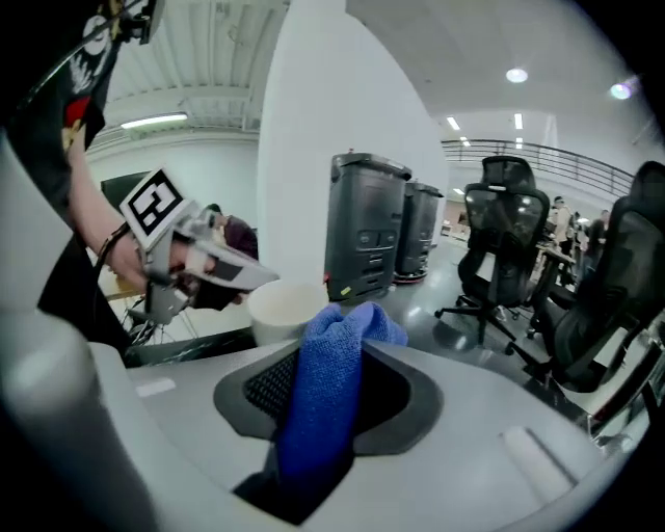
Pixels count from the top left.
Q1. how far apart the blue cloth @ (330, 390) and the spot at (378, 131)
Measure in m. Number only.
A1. 1.92

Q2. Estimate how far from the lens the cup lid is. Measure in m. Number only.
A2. not in frame

